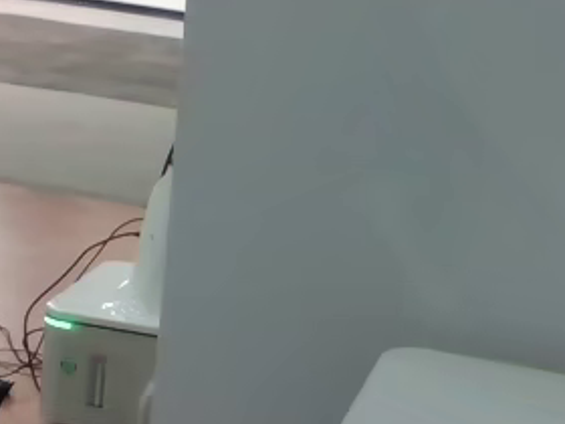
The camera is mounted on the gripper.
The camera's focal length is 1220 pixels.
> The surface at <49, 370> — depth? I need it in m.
Estimated at 2.294 metres.
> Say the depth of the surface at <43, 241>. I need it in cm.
The surface at <43, 241> sits about 349.4 centimetres away.
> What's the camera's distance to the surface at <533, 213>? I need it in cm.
Somewhere near 77.2 centimetres.
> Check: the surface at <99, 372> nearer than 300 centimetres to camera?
yes
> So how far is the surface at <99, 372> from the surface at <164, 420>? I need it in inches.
Roughly 55.6 inches.
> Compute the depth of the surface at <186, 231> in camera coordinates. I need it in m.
It's about 0.845 metres away.
